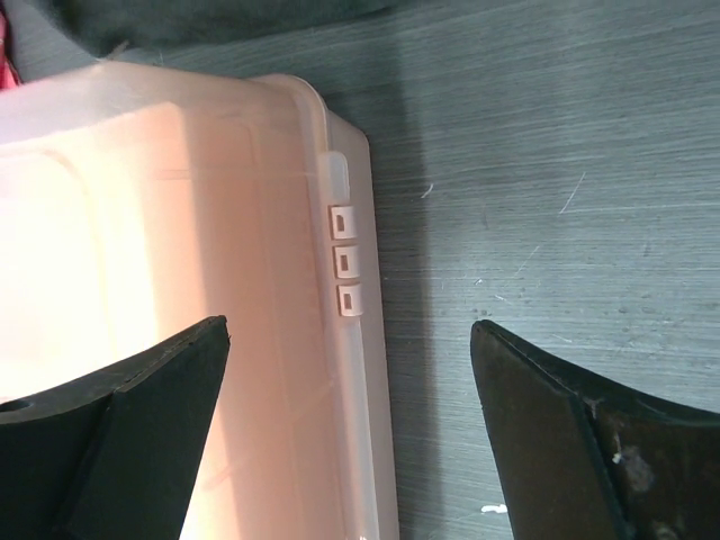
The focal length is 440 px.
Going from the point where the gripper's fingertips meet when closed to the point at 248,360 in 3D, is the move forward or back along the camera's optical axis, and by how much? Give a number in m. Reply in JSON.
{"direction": "forward", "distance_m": 0.046}

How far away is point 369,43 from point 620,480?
312 millimetres

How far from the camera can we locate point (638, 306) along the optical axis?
0.902ft

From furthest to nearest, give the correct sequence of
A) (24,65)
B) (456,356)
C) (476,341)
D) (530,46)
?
(24,65)
(456,356)
(530,46)
(476,341)

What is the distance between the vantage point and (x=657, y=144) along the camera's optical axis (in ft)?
0.84

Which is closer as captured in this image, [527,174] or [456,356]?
[527,174]

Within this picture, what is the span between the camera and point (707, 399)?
270mm

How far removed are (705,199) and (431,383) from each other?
0.689ft

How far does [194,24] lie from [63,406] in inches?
13.70

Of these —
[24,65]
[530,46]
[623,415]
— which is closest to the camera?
[623,415]

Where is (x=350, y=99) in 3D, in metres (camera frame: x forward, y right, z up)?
(0.321, -0.003, 0.128)

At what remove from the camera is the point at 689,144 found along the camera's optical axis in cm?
25.0

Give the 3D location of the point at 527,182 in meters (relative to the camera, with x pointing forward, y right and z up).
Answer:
(0.286, 0.112, 0.060)

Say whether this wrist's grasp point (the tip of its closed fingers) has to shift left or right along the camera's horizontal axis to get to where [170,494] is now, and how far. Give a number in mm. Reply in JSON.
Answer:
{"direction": "left", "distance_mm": 42}

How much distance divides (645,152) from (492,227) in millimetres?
97

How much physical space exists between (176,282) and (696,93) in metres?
0.29

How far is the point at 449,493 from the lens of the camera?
35.1 cm

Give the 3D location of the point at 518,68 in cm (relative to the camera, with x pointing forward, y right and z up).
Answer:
(27.5, 10.3, 13.0)

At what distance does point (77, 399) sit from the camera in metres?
0.08

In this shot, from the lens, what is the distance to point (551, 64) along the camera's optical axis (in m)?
0.27

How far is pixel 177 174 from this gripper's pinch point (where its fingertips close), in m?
0.10

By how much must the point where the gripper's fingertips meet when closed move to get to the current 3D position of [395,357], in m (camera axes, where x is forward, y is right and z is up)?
(0.196, 0.035, -0.046)

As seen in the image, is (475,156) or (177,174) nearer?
(177,174)

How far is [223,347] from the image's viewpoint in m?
0.14

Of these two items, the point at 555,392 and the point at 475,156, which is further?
the point at 475,156

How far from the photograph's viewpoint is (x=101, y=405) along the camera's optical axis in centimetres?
7.8

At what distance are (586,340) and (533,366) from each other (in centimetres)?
22.4
